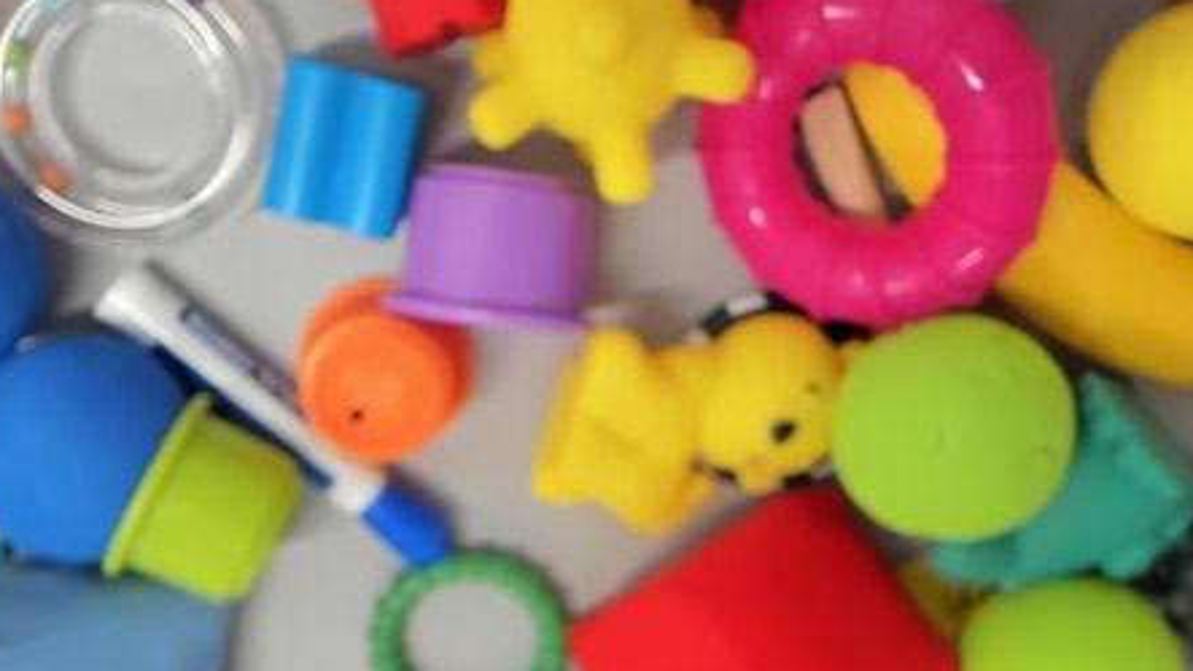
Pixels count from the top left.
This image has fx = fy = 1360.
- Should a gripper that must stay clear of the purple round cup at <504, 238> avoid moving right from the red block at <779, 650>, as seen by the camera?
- no
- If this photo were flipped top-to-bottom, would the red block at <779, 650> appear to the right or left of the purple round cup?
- right
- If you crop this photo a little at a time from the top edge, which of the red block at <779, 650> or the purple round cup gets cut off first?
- the purple round cup
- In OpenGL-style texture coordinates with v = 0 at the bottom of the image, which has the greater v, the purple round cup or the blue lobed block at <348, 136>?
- the blue lobed block
